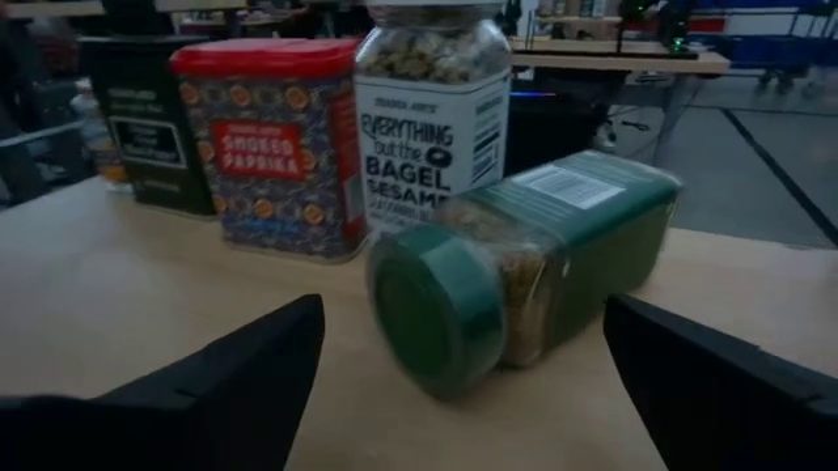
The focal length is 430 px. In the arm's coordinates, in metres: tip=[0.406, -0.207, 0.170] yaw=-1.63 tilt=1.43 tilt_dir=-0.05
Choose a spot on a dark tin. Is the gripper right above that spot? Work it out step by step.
Dark tin: pixel (144, 118)
Spot straight below the gripper: (463, 310)
Offset right in the image ≈ -0.137 m
Offset up in the image ≈ 0.109 m
Image right, in the arm's axes = (cos(yaw), sin(yaw)) = (cos(-1.63), sin(-1.63)) = (-0.059, -0.998)
Image up, in the arm's axes = (-sin(yaw), cos(yaw)) = (0.998, -0.059)
Move = offset right × image right + offset up × image up = -0.137 × (-0.059, -0.998) + 0.109 × (0.998, -0.059) = (0.117, 0.130) m
Goal = tip + move = (0.406, -0.207) + (0.117, 0.130) = (0.523, -0.077) m
Length of the move = √(0.117² + 0.130²) = 0.175 m
Lined up (within 0.02 m)? 0.175 ≥ 0.02, so no
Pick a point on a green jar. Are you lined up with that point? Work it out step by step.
Green jar: pixel (525, 262)
Spot straight below the gripper: (463, 310)
Offset right in the image ≈ 0.017 m
Offset up in the image ≈ 0.006 m
Image right, in the arm's axes = (cos(yaw), sin(yaw)) = (cos(-1.63), sin(-1.63)) = (-0.059, -0.998)
Image up, in the arm's axes = (-sin(yaw), cos(yaw)) = (0.998, -0.059)
Move = offset right × image right + offset up × image up = 0.017 × (-0.059, -0.998) + 0.006 × (0.998, -0.059) = (0.005, -0.017) m
Goal = tip + move = (0.406, -0.207) + (0.005, -0.017) = (0.411, -0.224) m
Length of the move = √(0.005² + (-0.017)²) = 0.018 m
Lined up (within 0.02 m)? 0.018 < 0.02, so yes
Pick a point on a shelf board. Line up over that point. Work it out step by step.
Shelf board: pixel (131, 301)
Spot straight below the gripper: (463, 310)
Offset right in the image ≈ -0.122 m
Offset up in the image ≈ 0.040 m
Image right, in the arm's axes = (cos(yaw), sin(yaw)) = (cos(-1.63), sin(-1.63)) = (-0.059, -0.998)
Image up, in the arm's axes = (-sin(yaw), cos(yaw)) = (0.998, -0.059)
Move = offset right × image right + offset up × image up = -0.122 × (-0.059, -0.998) + 0.040 × (0.998, -0.059) = (0.047, 0.119) m
Goal = tip + move = (0.406, -0.207) + (0.047, 0.119) = (0.453, -0.088) m
Length of the move = √(0.047² + 0.119²) = 0.128 m
Already lined up (within 0.02 m)? 0.128 ≥ 0.02, so no
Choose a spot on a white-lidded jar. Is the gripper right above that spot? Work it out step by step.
White-lidded jar: pixel (432, 118)
Spot straight below the gripper: (463, 310)
Offset right in the image ≈ -0.005 m
Offset up in the image ≈ 0.042 m
Image right, in the arm's axes = (cos(yaw), sin(yaw)) = (cos(-1.63), sin(-1.63)) = (-0.059, -0.998)
Image up, in the arm's axes = (-sin(yaw), cos(yaw)) = (0.998, -0.059)
Move = offset right × image right + offset up × image up = -0.005 × (-0.059, -0.998) + 0.042 × (0.998, -0.059) = (0.042, 0.003) m
Goal = tip + move = (0.406, -0.207) + (0.042, 0.003) = (0.448, -0.204) m
Length of the move = √(0.042² + 0.003²) = 0.042 m
Lined up (within 0.02 m)? 0.042 ≥ 0.02, so no
